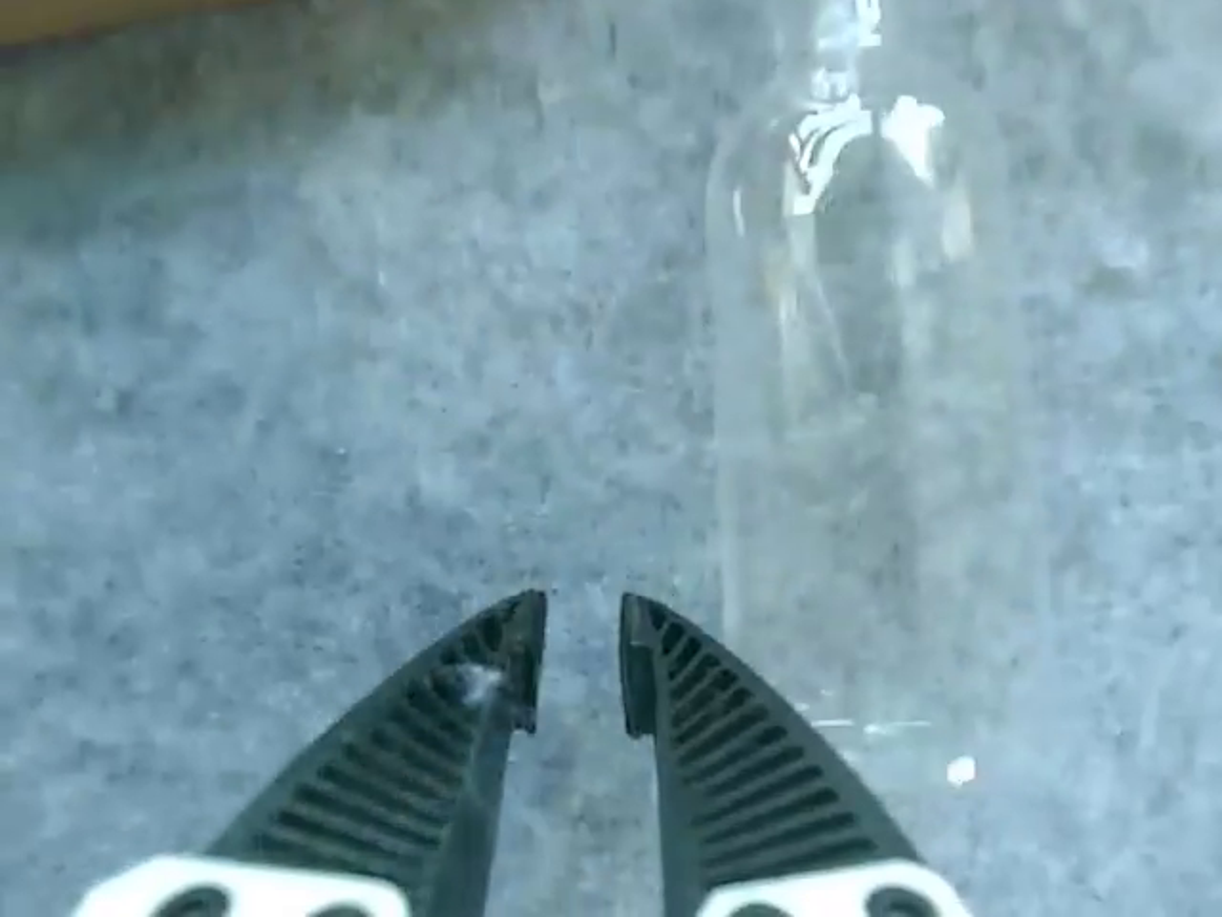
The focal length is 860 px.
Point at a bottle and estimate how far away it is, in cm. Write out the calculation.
Location: (884, 581)
Endpoints: (716, 410), (1027, 407)
Size in pixels = sqrt((1027 - 716)^2 + (410 - 407)^2) = 311 px
Real size ≈ 5.0 cm
Depth = focal length * real size / size in pixels = 860 * 5.0 / 311 = 13.8 cm
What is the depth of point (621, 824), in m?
0.130
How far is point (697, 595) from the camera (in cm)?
13.6
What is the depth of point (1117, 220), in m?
0.144
